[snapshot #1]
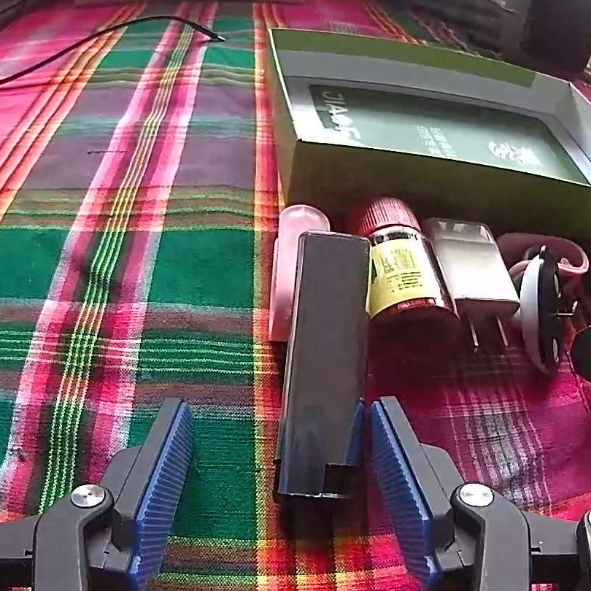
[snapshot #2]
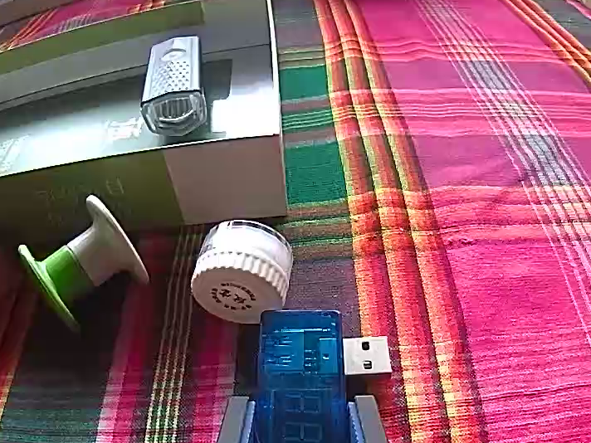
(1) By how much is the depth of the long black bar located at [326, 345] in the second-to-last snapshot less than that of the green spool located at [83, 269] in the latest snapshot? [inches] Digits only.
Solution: 1
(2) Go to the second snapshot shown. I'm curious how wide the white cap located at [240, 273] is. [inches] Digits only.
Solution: 1
